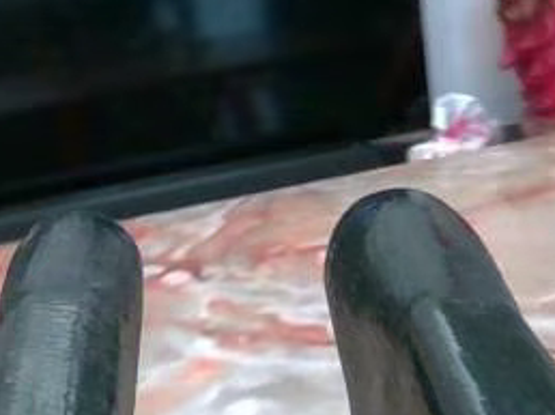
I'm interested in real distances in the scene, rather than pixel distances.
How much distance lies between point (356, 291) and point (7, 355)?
0.122 ft

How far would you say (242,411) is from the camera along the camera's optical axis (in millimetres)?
466

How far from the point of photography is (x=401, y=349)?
0.076 meters

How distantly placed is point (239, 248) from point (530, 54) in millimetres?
736

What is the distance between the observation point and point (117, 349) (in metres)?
0.076

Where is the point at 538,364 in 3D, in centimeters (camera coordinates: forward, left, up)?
(7.3, -2.1, -1.3)

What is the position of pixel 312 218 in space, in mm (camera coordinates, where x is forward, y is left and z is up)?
(746, -30, -9)

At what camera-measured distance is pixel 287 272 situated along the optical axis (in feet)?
2.101

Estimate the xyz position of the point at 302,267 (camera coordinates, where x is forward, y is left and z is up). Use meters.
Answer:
(0.645, -0.018, -0.044)

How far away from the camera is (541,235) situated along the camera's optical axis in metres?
0.642

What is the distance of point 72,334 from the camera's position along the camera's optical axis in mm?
73

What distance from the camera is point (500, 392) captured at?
6.8 centimetres

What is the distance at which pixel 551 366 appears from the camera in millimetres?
74

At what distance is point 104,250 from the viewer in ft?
0.308
